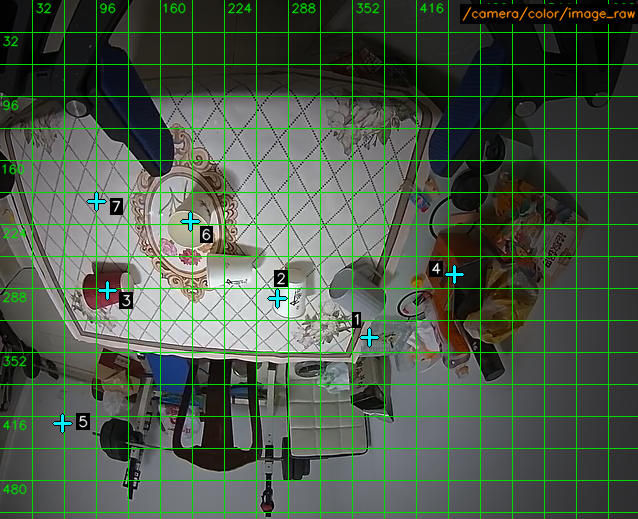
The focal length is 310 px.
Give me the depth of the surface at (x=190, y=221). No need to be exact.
476mm
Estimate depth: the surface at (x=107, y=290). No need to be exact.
577mm
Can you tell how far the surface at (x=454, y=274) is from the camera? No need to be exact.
548mm
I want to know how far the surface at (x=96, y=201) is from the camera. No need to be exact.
509mm
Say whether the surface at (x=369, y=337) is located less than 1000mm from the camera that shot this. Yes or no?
yes
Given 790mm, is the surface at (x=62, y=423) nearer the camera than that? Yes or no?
no
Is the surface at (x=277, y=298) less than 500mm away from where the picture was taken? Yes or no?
no
